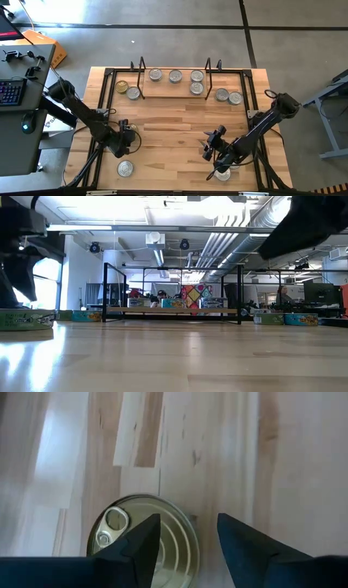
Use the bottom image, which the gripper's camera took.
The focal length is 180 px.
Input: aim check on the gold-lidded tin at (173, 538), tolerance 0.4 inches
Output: Nope
